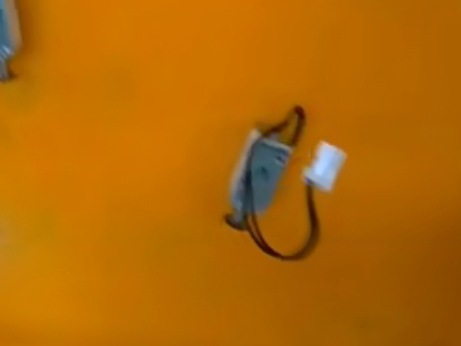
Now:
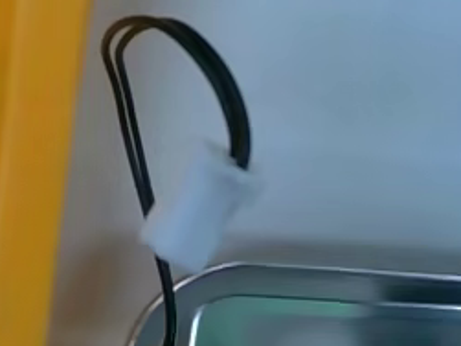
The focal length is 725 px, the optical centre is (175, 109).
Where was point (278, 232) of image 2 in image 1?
out of view
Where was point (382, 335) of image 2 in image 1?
out of view
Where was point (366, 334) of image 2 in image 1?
out of view
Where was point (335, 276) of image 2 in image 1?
out of view
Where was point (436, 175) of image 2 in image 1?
out of view
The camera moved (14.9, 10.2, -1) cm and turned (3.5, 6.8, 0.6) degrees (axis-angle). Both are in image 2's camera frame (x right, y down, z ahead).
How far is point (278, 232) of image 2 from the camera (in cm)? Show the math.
In image 1: out of view, so can't triangulate
Estimated depth: about 26.3 cm
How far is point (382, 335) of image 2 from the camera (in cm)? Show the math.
In image 1: out of view, so can't triangulate
Estimated depth: about 27.8 cm
